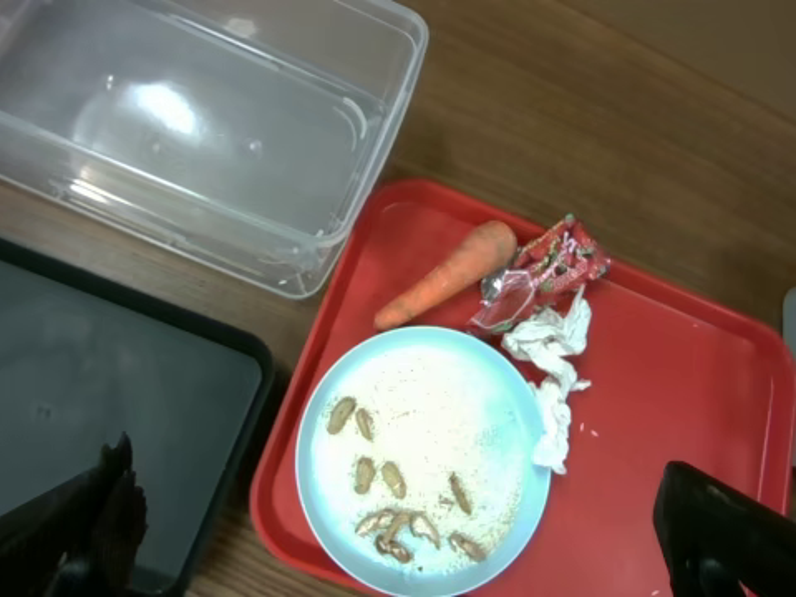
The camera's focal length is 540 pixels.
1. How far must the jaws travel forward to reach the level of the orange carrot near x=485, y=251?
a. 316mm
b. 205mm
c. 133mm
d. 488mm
a
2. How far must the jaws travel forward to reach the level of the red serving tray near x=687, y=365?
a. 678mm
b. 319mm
b
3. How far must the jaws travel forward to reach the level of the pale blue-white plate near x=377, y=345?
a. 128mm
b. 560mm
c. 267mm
c
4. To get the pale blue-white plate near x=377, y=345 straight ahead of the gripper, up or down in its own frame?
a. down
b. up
a
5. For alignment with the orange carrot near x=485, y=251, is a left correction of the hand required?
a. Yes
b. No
b
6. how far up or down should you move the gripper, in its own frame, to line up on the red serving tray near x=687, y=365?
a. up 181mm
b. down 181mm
b
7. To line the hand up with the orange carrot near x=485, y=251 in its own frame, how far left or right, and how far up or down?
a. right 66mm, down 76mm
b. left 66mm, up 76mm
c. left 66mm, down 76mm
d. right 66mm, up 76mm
a
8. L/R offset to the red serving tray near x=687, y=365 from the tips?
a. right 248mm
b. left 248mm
a
